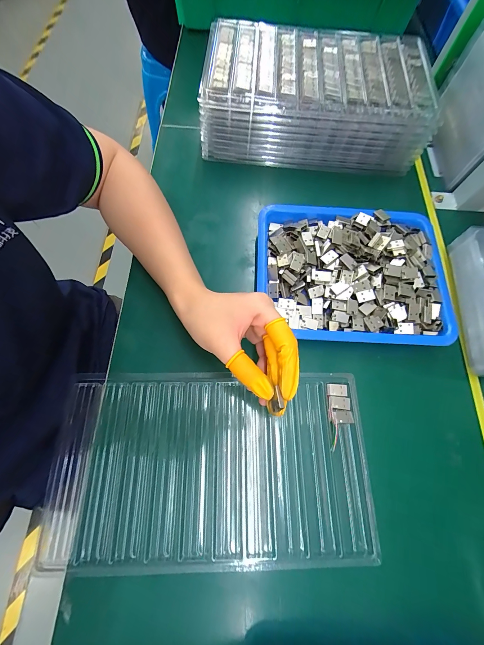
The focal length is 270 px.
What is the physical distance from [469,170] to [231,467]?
18.58 inches

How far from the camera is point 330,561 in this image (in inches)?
9.06

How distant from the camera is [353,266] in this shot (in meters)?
0.303

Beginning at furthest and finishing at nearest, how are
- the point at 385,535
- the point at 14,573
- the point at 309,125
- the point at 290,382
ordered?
the point at 14,573 > the point at 309,125 > the point at 385,535 > the point at 290,382

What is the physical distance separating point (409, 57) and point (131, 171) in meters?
0.398

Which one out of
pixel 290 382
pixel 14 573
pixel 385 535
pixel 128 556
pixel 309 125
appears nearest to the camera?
pixel 290 382

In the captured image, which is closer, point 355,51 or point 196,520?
point 196,520

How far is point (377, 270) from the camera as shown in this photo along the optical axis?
0.977 ft

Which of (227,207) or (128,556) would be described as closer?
(128,556)

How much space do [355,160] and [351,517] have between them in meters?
0.436

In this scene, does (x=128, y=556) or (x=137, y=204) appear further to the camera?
(x=137, y=204)

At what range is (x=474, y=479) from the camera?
26.0 cm

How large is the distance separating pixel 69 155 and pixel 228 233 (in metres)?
0.180

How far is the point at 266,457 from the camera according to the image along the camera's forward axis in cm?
26.2

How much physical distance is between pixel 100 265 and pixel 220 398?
114.6 centimetres

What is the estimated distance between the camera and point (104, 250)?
1.206m

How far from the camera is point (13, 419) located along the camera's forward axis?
10.44 inches

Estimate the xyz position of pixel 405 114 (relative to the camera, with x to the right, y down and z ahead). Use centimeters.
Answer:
(19.8, -25.2, 32.3)

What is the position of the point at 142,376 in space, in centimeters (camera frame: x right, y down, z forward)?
(-10.4, 5.7, 28.0)

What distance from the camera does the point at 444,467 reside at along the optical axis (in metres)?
0.266

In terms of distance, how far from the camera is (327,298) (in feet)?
0.990

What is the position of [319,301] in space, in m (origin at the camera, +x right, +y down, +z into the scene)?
(0.089, -0.025, 0.305)

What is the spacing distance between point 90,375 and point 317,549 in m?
0.267
